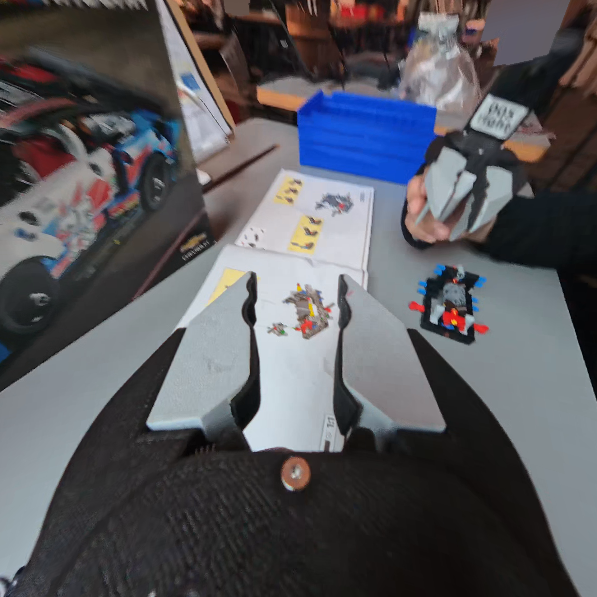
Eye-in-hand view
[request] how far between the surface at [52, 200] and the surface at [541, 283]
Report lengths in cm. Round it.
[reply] approximately 57 centimeters
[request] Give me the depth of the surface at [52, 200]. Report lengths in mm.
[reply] approximately 195 millimeters
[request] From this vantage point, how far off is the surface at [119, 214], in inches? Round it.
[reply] approximately 9 inches
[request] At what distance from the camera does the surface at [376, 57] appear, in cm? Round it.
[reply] approximately 104 centimeters
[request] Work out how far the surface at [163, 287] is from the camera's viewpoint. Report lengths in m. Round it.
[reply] approximately 0.31 meters
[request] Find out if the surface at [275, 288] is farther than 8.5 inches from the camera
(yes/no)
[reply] yes
